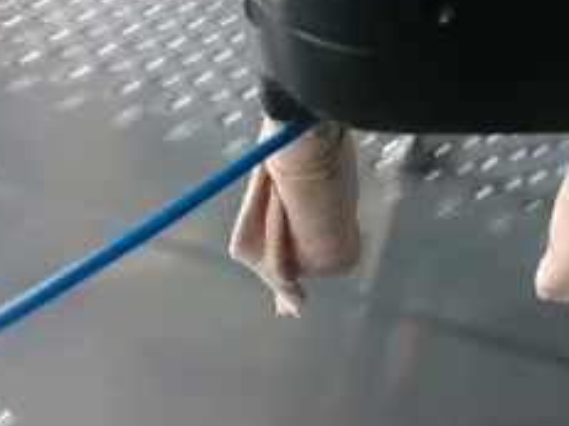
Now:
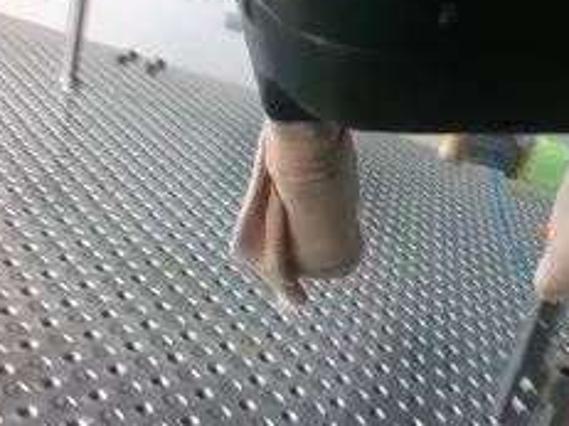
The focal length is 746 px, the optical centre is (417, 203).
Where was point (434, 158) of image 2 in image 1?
out of view
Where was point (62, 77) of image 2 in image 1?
out of view
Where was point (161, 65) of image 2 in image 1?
out of view
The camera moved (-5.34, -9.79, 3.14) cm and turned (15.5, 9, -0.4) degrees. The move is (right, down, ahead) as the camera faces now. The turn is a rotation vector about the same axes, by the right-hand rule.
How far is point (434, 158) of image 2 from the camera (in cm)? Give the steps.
Same point in image 1: out of view, so can't triangulate
Estimated depth ≈ 80.5 cm
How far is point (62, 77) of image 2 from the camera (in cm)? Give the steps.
Same point in image 1: out of view, so can't triangulate
Estimated depth ≈ 67.4 cm
